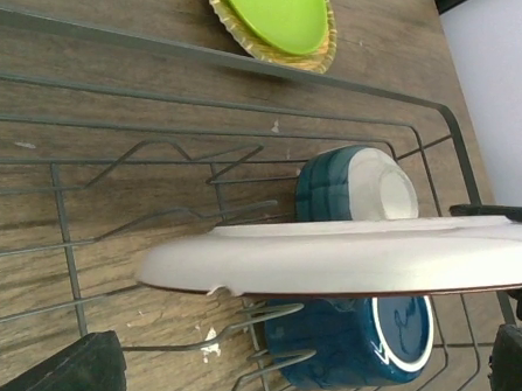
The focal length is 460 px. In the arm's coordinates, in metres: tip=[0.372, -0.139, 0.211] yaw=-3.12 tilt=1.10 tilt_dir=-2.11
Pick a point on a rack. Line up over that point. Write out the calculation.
Rack: pixel (88, 163)
Going straight down, the gripper lands at: (13, 380)
Gap right in the picture ≈ 0.012 m
Gap up in the picture ≈ 0.123 m
Picture right, in the arm's axes = (cos(yaw), sin(yaw)) = (cos(-3.12), sin(-3.12)) = (-1.000, -0.022)
Picture up, in the arm's axes = (-sin(yaw), cos(yaw)) = (0.022, -1.000)
Move = gap right × picture right + gap up × picture up = 0.012 × (-1.000, -0.022) + 0.123 × (0.022, -1.000) = (-0.009, -0.123) m
New position = tip + move = (0.372, -0.139) + (-0.009, -0.123) = (0.363, -0.262) m
Distance to move = √((-0.009)² + (-0.123)²) = 0.123 m
Lined up already (within 0.02 m)? 0.123 ≥ 0.02, so no
